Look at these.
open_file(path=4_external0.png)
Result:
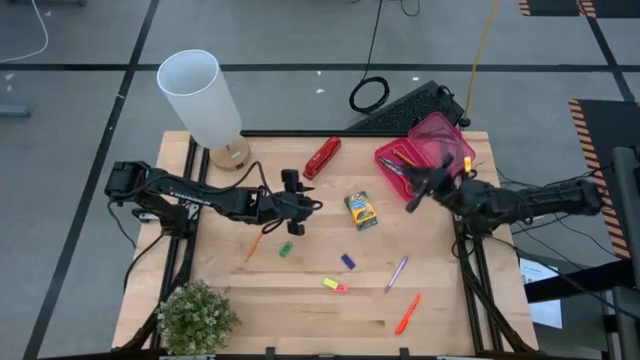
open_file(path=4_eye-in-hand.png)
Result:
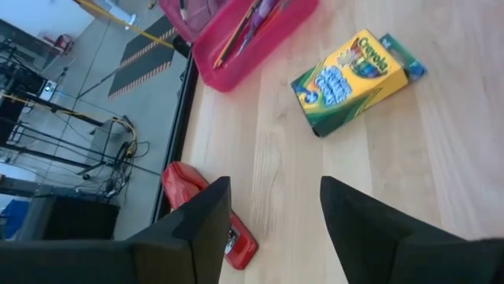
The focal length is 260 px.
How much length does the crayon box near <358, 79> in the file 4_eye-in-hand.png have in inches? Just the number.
4
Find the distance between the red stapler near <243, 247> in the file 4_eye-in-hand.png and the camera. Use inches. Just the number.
11
